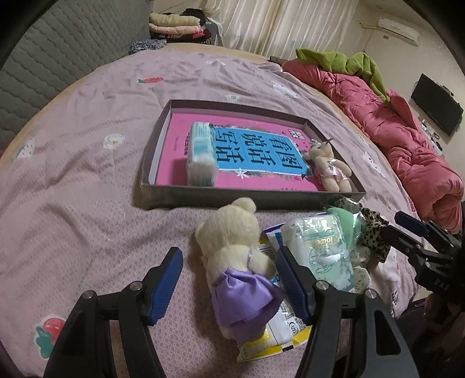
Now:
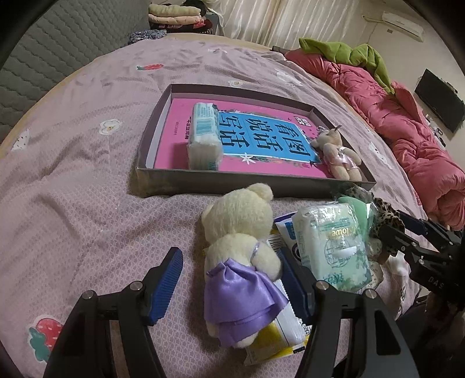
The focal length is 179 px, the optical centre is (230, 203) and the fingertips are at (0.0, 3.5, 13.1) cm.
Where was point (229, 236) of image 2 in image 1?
[224, 249]
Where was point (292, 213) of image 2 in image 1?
[281, 224]
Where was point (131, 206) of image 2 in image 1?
[135, 218]
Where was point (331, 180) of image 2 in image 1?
[320, 192]
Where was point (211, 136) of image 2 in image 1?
[207, 156]
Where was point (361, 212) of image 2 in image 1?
[347, 222]
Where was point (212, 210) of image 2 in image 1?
[204, 227]
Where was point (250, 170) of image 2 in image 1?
[244, 185]
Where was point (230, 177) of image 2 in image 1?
[225, 192]
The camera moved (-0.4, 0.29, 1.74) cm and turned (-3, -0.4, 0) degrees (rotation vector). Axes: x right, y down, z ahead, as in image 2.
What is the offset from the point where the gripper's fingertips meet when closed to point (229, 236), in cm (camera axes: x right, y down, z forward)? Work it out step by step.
Match in image 1: (224, 249)
Lens distortion: small
With the camera's turn undone = (224, 249) rotated by (3, 0.4, 0) degrees = (225, 239)
Parallax in x = 225 - 229 = -4 px, too small to triangulate
Estimated depth ~ 10.8 cm
Right of the camera = (x - centre x) * depth / focal length = (229 - 230) * 10.8 / 179 = -0.1 cm
Down from the camera = (y - centre y) * depth / focal length = (236 - 203) * 10.8 / 179 = 2.0 cm
From the fingertips = (right, down, depth) - fingertips = (-0.1, 2.0, 10.8) - (0.0, 3.5, 13.1) = (-0.1, -1.5, -2.3) cm
Between the fingers? no
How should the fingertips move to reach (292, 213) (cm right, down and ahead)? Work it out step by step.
Match in image 1: (281, 224)
Lens distortion: small
With the camera's turn undone = (281, 224) rotated by (3, 0.4, 0) degrees = (282, 215)
Parallax in x = 282 - 292 = -10 px
Pixels from centre = 282 - 230 = 52 px
Depth = (focal length * move right - pixels from centre * move ahead) / parallax = (179 * (-0.4) - 52 * 1.74) / (-10) = (-71.6 - 90.48) / (-10) = -162.08 / (-10) = 16.2 cm
Right of the camera ~ 5.8 cm
Down from the camera ~ 1.0 cm
From the fingertips = (right, down, depth) - fingertips = (5.8, 1.0, 16.2) - (0.0, 3.5, 13.1) = (5.8, -2.5, 3.1) cm
Between the fingers? no
